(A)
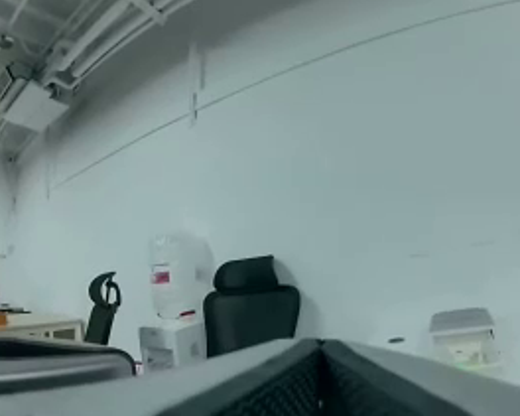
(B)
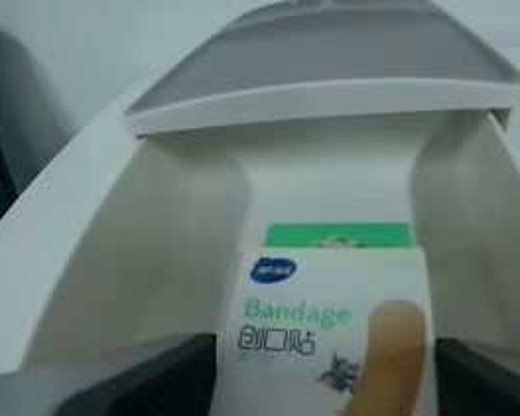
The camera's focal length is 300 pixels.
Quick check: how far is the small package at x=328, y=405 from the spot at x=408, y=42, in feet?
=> 0.6 feet
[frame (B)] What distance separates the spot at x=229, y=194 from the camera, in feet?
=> 0.6 feet
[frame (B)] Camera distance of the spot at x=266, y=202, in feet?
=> 0.6 feet
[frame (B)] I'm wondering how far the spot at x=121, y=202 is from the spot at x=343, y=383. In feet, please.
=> 0.4 feet
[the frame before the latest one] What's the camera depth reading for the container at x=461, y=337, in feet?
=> 2.3 feet
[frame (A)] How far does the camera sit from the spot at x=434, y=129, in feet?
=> 3.6 feet
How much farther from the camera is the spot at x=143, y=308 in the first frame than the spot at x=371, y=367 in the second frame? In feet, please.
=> 6.4 feet
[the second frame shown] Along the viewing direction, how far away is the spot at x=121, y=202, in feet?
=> 0.5 feet
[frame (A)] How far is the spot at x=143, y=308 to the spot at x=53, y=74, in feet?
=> 7.2 feet
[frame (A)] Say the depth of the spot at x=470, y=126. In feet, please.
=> 3.3 feet
